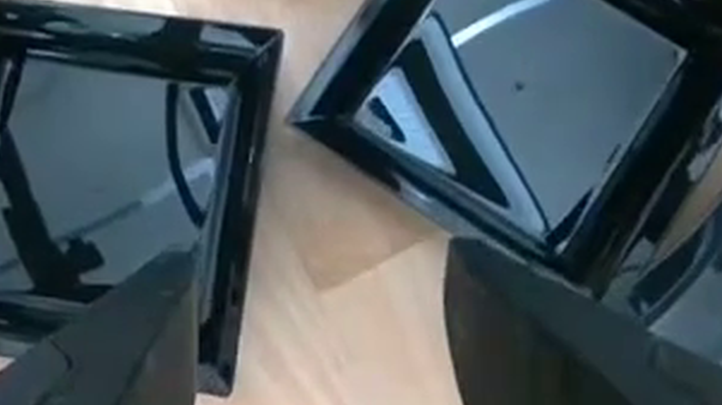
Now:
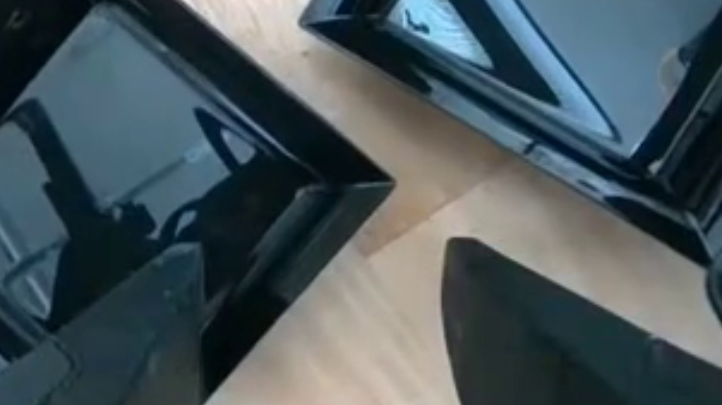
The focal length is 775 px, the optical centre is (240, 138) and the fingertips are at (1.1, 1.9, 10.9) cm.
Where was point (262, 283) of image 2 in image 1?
[229, 302]
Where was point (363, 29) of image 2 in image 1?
[335, 129]
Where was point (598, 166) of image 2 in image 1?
[520, 246]
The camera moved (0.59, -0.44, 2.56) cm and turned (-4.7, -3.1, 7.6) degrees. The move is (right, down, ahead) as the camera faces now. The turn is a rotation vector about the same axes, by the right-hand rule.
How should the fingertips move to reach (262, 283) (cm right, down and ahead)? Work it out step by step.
Same point in image 1: (229, 302)
Lens distortion: small
With the camera's turn undone = (229, 302) rotated by (4.7, 3.1, -7.6) degrees = (288, 234)
Disparity in y = 234 - 283 = -49 px
Pixels from centre = 234 - 138 = 96 px
Depth = (focal length * move down - pixels from centre * move ahead) / disparity = (775 * (-0.44) - 96 * 2.56) / (-49) = (-341 - 245.76) / (-49) = -586.76 / (-49) = 12.0 cm
Right of the camera = (x - centre x) * depth / focal length = (262 - 240) * 12.0 / 775 = 0.3 cm
Down from the camera = (y - centre y) * depth / focal length = (283 - 138) * 12.0 / 775 = 2.2 cm
Offset = (right, down, depth) - fingertips = (0.3, 2.2, 12.0) - (1.1, 1.9, 10.9) = (-0.8, 0.3, 1.1) cm
Between the fingers? maybe
